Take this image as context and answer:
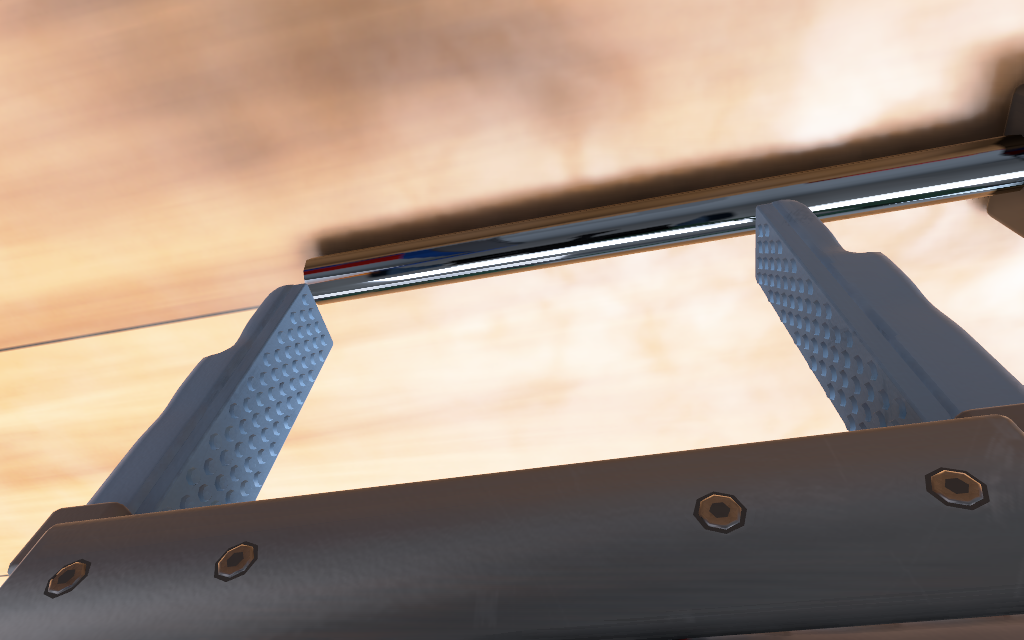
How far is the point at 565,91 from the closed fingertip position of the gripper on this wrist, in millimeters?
59

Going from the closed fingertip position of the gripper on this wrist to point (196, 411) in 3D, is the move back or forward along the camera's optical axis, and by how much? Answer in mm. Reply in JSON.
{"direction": "back", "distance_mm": 39}

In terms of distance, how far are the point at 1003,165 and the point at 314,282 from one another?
0.653ft

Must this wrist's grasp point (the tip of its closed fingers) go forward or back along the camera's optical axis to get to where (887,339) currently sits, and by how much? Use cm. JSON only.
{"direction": "back", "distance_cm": 6.1}

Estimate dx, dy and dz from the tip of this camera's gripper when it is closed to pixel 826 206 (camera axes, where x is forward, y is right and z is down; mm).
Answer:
(17, 85, -22)

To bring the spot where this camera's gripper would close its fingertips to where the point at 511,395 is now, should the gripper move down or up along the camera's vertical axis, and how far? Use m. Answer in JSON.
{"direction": "down", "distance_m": 0.039}

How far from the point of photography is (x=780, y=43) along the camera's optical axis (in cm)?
16.2

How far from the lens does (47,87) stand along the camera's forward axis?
6.95 inches

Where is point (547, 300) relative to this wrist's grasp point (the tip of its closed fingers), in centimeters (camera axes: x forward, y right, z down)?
(5.7, 0.9, 0.3)

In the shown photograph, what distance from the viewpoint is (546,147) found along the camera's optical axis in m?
0.18

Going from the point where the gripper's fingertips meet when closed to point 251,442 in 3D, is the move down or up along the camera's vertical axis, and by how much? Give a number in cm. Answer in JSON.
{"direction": "down", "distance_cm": 3.5}

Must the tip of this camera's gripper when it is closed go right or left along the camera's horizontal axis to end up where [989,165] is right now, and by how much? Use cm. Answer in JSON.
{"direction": "right", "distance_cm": 12.5}

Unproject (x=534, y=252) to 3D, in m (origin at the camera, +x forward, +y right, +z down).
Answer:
(0.182, 0.007, -0.020)

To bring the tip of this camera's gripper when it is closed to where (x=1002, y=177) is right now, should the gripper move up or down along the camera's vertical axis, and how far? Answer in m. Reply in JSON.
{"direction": "up", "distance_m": 0.028}

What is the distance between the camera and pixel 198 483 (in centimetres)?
10.5

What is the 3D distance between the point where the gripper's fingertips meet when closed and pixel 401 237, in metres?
0.06

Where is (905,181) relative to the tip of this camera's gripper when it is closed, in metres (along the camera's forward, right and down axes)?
(0.013, 0.104, -0.028)

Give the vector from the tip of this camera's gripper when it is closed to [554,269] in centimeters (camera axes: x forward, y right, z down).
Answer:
(5.0, 1.1, -0.7)
